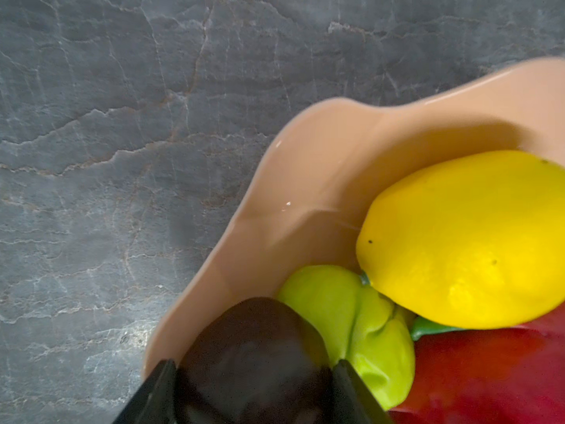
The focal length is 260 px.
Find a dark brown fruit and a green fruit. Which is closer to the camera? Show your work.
Dark brown fruit: pixel (253, 375), depth ≈ 8.2 cm
Green fruit: pixel (361, 326), depth ≈ 10.6 cm
Comparison: 8.2 < 10.6
Closer to the camera: dark brown fruit
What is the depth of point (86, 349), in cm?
16.3
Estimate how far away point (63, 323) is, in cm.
15.8
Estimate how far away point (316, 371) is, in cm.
8.6
